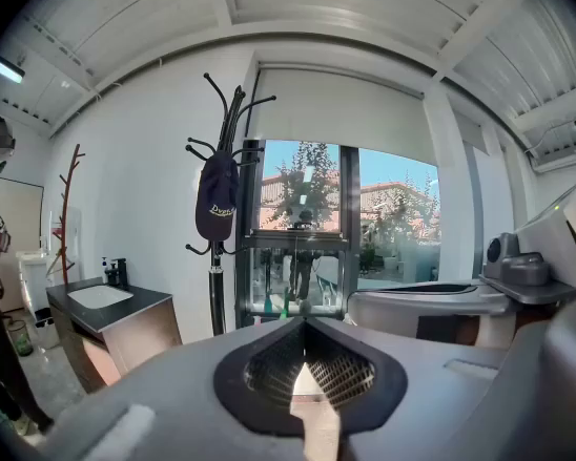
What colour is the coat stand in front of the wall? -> Black
What distance is pixel (385,149) from the camera at? Report lengths in inches. Digits only. -> 37.3
As seen in the photo, which lies farther from the camera: pixel (372,203) or the cap @ (217,197)? -> pixel (372,203)
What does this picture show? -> It shows a room seen through a wide-angle camera, with a dark cap hanging on a black coat stand, a sink counter on the left, and a window looking out on trees and buildings under a blue sky.
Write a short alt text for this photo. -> A wide-angle view of a white-walled room with a coat stand, a sink and a large window.
